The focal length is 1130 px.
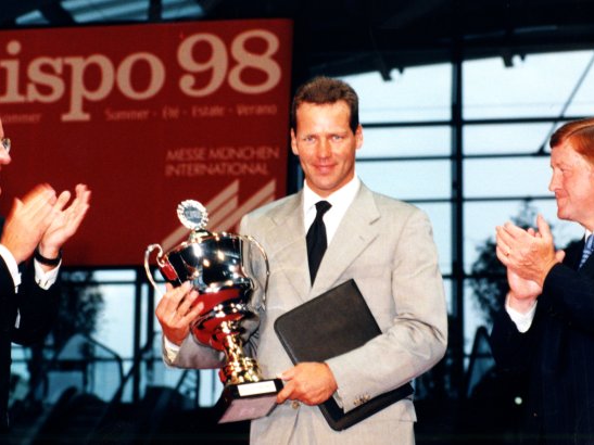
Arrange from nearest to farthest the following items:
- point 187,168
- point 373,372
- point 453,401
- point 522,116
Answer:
point 373,372, point 187,168, point 453,401, point 522,116

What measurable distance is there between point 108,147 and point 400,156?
5123 millimetres

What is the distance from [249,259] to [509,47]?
32.7 feet

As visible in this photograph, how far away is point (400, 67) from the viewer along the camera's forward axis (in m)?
12.7

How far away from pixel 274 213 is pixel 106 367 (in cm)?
959

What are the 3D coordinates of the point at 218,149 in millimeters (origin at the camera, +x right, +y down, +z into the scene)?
(-569, -533, 8201)

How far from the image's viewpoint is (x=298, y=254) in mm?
3067

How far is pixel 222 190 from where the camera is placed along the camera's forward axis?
811 cm

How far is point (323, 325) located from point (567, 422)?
2.22 ft

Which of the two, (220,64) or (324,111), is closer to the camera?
(324,111)

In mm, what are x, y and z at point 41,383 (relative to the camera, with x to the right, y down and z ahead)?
(-2863, 1809, 12608)

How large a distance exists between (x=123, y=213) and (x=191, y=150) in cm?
68

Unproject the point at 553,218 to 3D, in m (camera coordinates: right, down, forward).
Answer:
(2.73, -0.04, 12.09)

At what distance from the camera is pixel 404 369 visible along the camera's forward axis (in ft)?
9.29

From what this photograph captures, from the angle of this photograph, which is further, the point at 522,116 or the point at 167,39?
the point at 522,116

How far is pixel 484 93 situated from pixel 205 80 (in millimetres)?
5222

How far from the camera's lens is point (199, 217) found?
121 inches

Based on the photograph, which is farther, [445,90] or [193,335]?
[445,90]

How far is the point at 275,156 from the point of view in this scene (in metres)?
8.05

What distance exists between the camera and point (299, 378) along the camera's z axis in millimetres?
2762

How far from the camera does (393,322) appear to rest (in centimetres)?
296

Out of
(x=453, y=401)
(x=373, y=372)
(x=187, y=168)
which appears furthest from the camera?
(x=453, y=401)

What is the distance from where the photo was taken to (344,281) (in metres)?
2.97
